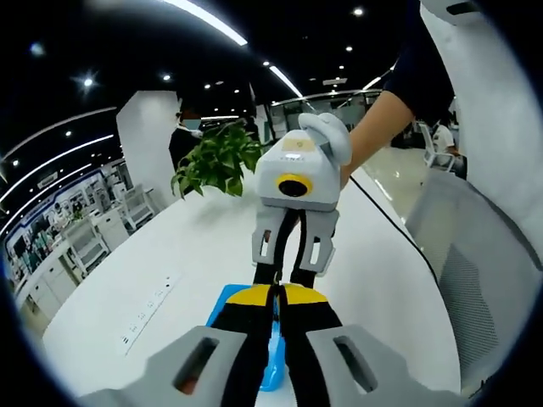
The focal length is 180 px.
lens-to-pixel [187, 275] distance: 15.8 inches
pixel [306, 236] or pixel [164, 185] in front: pixel [306, 236]
pixel [156, 178] depth estimate: 104.6 inches
pixel [372, 251] camera distance: 13.3 inches
lens-to-pixel [211, 179] distance: 24.7 inches
pixel [372, 251]–pixel [164, 185] distance: 128.0 inches
